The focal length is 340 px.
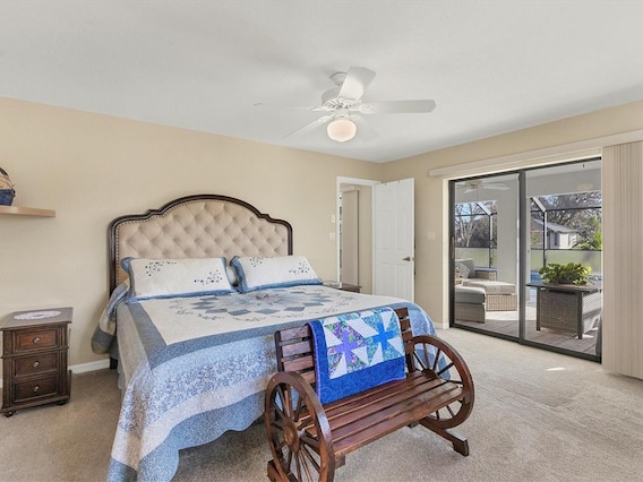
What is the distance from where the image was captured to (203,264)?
128 inches

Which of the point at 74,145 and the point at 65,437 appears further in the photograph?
the point at 74,145

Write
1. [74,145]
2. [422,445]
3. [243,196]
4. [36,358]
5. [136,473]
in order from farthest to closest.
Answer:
[243,196]
[74,145]
[36,358]
[422,445]
[136,473]

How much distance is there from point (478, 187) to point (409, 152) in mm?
1040

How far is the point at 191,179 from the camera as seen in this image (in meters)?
3.74

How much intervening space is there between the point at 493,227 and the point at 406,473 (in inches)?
140

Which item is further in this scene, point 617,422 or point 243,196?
point 243,196

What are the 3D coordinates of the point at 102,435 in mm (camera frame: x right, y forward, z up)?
(-1372, 2115, -1215)

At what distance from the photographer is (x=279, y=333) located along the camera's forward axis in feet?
5.90

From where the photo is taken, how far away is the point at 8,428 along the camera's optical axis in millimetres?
2184

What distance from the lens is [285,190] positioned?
446 cm

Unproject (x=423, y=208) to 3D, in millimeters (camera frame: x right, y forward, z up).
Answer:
(1460, 4909, 460)

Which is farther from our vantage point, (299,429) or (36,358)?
(36,358)

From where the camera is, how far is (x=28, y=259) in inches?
114

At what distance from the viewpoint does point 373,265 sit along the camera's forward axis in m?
5.49

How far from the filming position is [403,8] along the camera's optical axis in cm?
180

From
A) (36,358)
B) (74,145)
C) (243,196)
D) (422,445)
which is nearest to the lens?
(422,445)

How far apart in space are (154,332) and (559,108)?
3.83 metres

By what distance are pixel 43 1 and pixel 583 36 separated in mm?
3000

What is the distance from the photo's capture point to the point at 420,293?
496 centimetres

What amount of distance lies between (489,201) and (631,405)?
2646 mm

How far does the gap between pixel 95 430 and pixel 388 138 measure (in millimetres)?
3851

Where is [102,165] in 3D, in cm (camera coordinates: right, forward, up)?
(-209, 323, 72)
